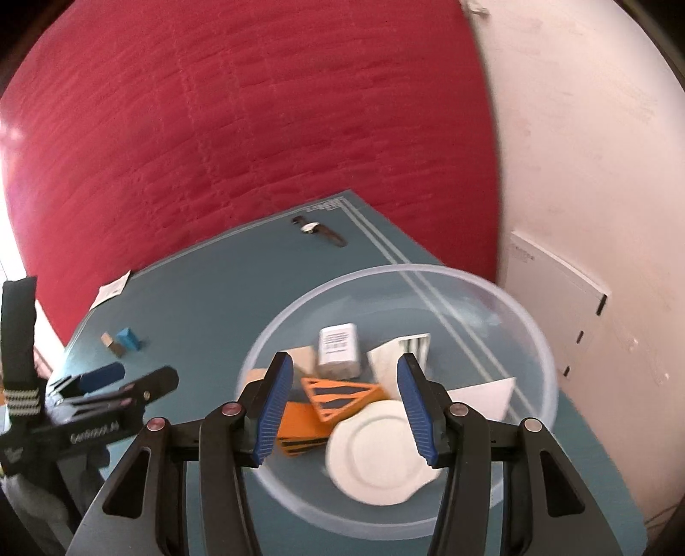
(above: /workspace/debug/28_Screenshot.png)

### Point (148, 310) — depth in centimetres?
37.5 cm

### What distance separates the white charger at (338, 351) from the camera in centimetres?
19.7 cm

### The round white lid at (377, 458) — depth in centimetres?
12.6 cm

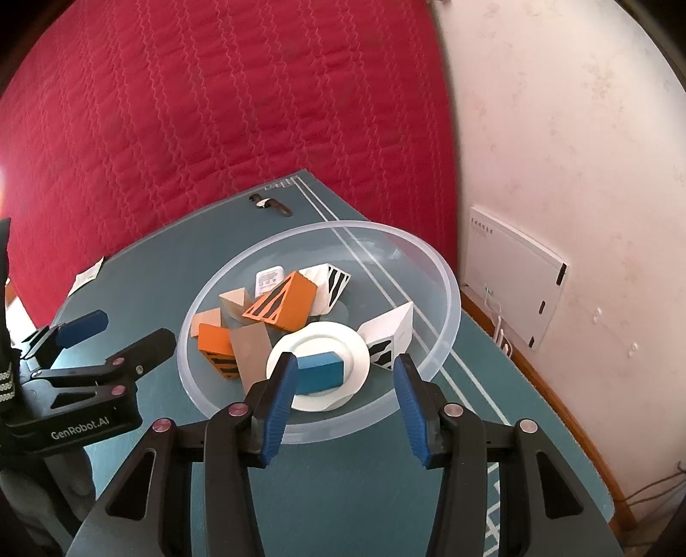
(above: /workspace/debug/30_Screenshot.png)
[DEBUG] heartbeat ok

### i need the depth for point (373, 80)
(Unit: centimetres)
52.7 cm

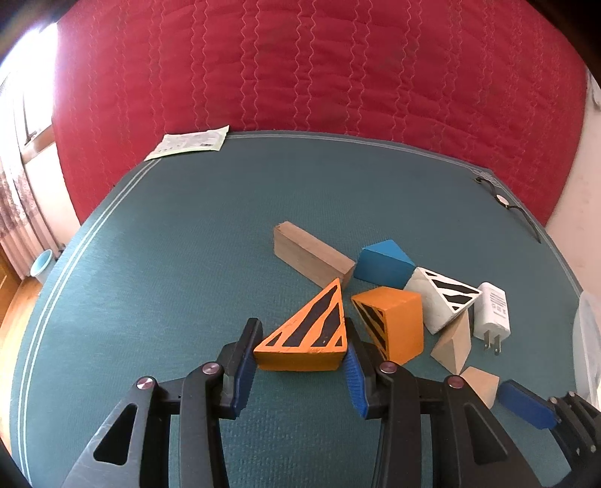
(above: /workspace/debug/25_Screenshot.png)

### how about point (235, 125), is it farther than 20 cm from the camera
yes

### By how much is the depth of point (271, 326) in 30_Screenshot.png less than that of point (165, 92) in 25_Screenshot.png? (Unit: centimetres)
12.6 cm

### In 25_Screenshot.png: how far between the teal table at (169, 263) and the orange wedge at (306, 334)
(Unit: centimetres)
13.6 cm

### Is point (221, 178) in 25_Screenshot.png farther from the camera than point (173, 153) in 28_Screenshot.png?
no

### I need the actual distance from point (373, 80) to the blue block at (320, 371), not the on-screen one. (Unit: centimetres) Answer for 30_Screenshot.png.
71.2 cm

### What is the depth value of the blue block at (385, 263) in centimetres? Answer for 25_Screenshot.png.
15.1 cm

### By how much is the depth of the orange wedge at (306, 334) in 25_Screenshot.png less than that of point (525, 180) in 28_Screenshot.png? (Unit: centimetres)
49.0 cm

